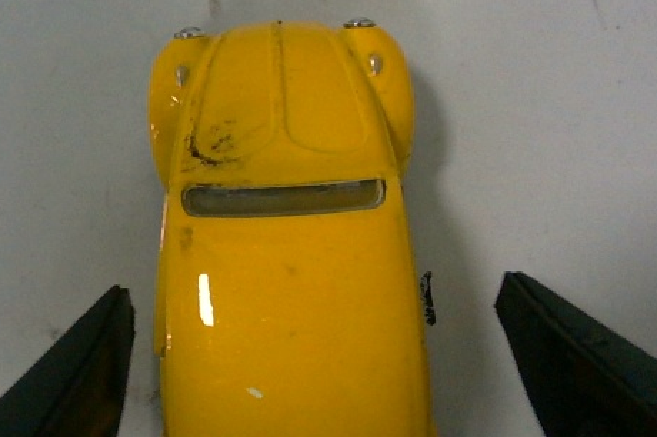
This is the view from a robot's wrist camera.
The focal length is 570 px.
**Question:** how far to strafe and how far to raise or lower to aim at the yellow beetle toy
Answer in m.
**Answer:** 0.002 left / 0.019 up

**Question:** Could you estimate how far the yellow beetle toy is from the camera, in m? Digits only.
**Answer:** 0.084

